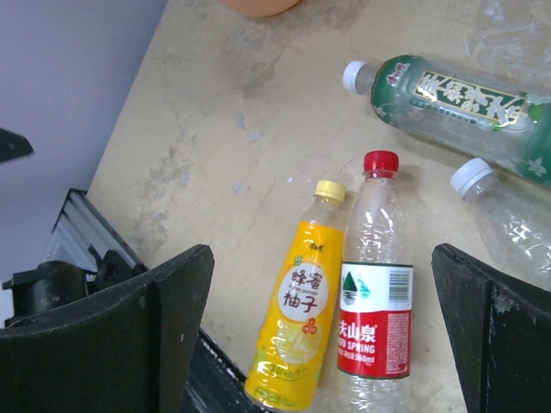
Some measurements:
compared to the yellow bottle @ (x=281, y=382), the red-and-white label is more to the right in this shot.
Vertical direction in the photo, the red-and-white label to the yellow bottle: down.
